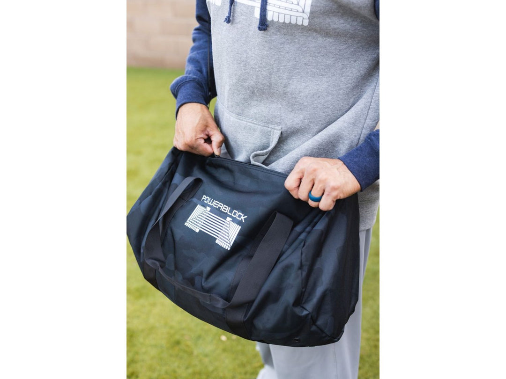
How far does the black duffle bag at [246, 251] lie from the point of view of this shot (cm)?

Estimated at 110.7 cm.

